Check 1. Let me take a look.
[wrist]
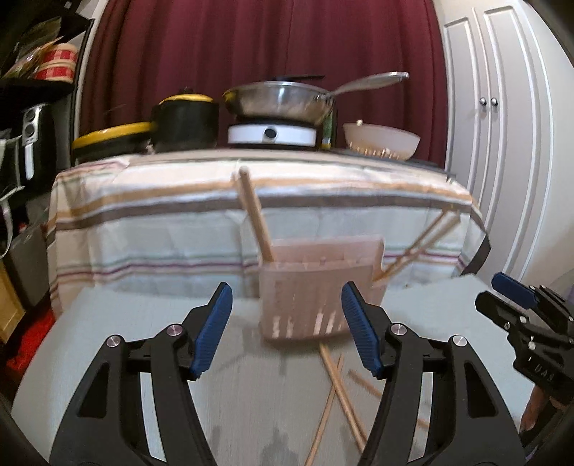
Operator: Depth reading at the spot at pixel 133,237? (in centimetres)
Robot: 41.8 cm.
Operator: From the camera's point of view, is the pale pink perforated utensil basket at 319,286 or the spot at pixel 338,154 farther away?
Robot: The spot at pixel 338,154.
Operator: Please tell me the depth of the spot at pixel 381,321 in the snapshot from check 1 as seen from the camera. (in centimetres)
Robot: 8.2 cm.
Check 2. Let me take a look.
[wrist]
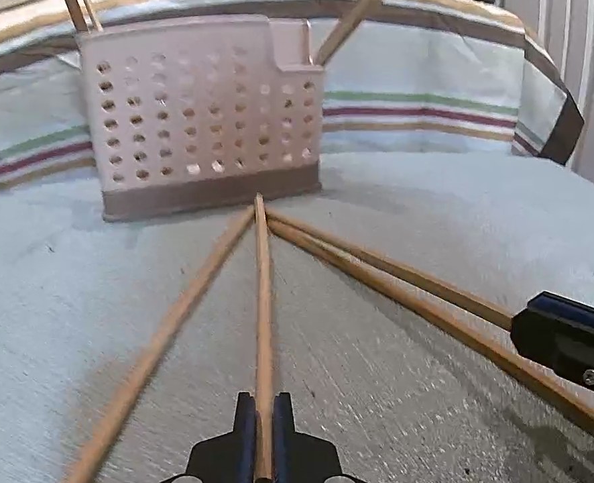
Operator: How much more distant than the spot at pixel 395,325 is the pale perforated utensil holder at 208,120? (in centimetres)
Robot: 9.3 cm.
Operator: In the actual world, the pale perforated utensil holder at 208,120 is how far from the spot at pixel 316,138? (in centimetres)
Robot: 9.3 cm.
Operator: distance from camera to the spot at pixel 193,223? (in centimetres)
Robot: 29.0 cm.
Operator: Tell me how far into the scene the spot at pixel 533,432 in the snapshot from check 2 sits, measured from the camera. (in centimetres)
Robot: 13.9 cm.
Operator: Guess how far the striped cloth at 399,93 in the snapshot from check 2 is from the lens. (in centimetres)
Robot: 53.5 cm.
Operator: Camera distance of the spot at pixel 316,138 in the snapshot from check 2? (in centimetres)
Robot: 33.8 cm.
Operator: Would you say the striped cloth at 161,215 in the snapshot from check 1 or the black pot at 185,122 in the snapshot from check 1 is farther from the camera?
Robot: The black pot.
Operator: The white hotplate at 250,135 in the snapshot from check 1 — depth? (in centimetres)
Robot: 49.8 cm.
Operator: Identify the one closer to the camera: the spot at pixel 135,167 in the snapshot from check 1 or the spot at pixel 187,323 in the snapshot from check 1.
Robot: The spot at pixel 187,323 in the snapshot from check 1.
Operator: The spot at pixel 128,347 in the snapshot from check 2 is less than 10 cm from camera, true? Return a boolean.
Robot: False
